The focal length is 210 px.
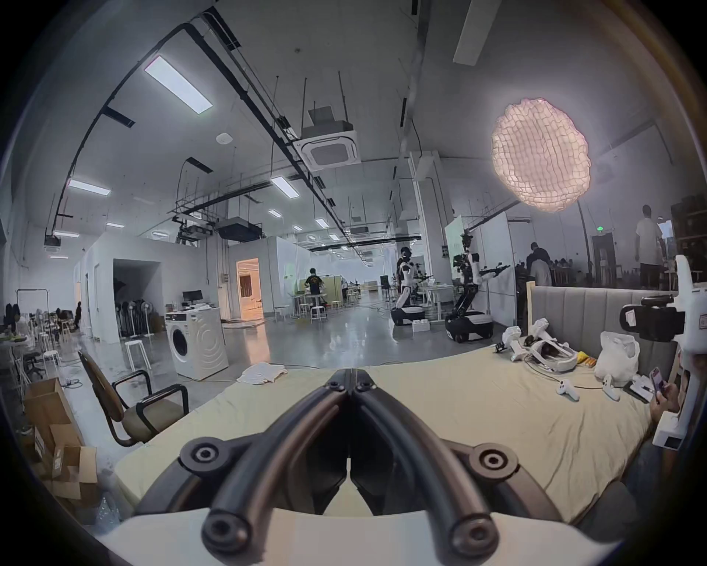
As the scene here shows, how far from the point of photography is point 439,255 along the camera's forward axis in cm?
599.3

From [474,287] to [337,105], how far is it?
16.000ft

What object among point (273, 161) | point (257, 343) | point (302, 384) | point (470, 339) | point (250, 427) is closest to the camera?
point (250, 427)

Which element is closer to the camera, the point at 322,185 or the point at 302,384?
the point at 302,384

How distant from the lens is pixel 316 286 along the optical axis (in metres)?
7.056

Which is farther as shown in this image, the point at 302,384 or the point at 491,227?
the point at 491,227

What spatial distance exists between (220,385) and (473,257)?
349.7 cm

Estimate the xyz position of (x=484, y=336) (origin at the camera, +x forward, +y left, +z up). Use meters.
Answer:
(2.563, -1.863, -0.757)

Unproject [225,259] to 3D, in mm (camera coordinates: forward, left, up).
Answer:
(7065, 4971, 934)

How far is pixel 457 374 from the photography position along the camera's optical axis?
913 millimetres

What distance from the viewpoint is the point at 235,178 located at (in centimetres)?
588.2

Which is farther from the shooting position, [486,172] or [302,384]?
[486,172]

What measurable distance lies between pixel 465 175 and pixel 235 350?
9.189 metres

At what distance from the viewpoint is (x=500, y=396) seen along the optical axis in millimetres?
621

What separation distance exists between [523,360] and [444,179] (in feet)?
22.108

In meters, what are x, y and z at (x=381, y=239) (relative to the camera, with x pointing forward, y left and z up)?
(8.111, -1.098, 1.762)

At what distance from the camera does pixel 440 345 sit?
2.732 m

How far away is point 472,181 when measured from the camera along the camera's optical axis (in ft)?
22.513

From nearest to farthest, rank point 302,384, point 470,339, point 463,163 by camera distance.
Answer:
point 302,384 < point 470,339 < point 463,163

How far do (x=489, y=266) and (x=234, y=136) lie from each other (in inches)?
259.00

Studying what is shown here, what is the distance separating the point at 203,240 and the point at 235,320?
333.1 centimetres

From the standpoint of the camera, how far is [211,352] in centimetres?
213.3

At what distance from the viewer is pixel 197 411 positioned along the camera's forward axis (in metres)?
0.672
